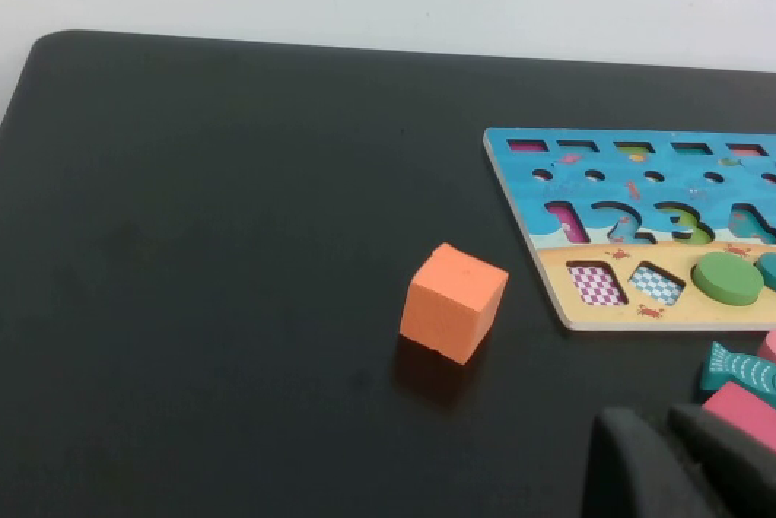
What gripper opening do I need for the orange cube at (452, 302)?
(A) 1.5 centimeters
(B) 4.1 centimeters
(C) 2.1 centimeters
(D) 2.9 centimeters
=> B
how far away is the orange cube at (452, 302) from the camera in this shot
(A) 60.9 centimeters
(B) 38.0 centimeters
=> B
